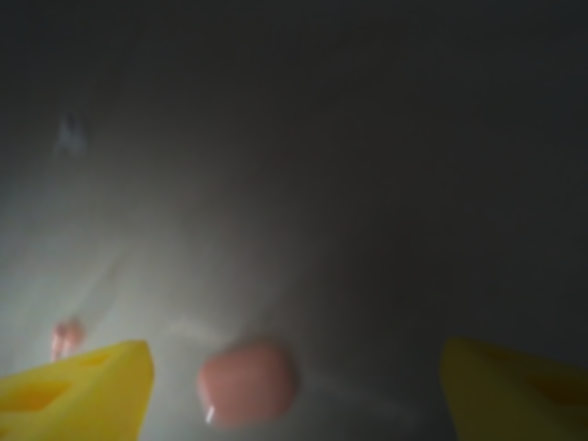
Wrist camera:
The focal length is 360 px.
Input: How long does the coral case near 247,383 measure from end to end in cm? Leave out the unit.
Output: 7
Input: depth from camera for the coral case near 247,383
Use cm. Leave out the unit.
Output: 23
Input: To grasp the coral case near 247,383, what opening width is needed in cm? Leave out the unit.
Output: 5
